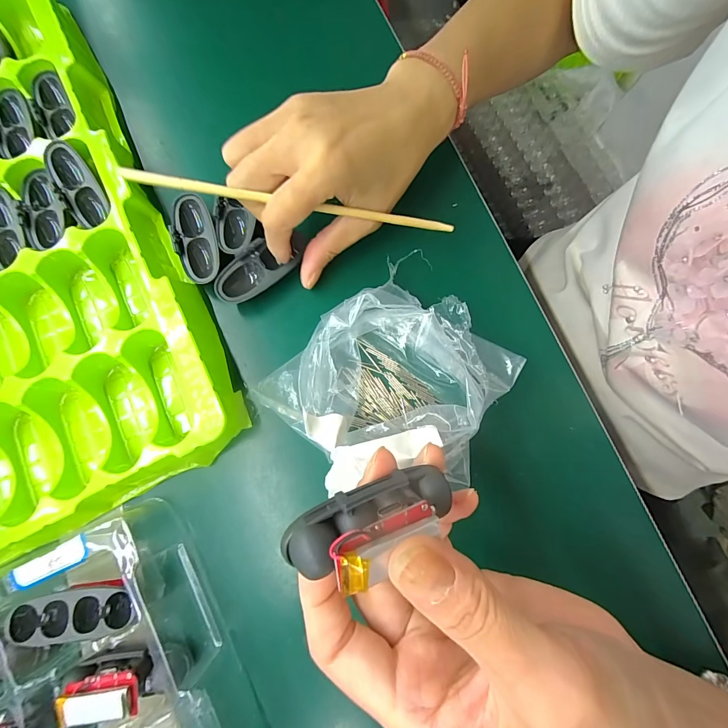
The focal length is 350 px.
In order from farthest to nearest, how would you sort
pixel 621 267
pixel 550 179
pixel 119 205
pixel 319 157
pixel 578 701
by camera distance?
pixel 550 179, pixel 621 267, pixel 119 205, pixel 319 157, pixel 578 701

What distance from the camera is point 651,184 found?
0.705 feet

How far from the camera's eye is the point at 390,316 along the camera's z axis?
0.742 feet

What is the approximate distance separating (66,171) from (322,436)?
25.0 centimetres

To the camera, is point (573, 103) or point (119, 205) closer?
point (119, 205)

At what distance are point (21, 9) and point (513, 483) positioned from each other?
50.7cm

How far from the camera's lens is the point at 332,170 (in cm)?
17.9

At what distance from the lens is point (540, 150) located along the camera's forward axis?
78.0 centimetres

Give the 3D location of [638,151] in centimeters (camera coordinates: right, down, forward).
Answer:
(53.2, -41.3, 67.7)

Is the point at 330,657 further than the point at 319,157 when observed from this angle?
No

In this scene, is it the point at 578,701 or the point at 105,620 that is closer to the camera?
the point at 578,701

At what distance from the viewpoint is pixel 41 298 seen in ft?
0.790

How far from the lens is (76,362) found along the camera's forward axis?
20.6 cm

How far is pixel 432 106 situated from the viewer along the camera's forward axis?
0.204 metres

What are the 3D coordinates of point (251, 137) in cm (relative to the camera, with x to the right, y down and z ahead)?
(-6.3, -12.6, 19.4)

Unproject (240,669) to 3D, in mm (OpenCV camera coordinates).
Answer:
(-70, 172, 196)

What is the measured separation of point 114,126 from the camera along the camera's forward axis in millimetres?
262

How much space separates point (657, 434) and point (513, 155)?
31.20 inches

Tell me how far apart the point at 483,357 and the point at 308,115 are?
0.552 ft

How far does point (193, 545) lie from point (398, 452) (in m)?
0.142

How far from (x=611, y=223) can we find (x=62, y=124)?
17.74 inches

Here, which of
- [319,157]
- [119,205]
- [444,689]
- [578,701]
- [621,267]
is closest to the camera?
[578,701]

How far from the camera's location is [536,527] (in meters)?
0.215
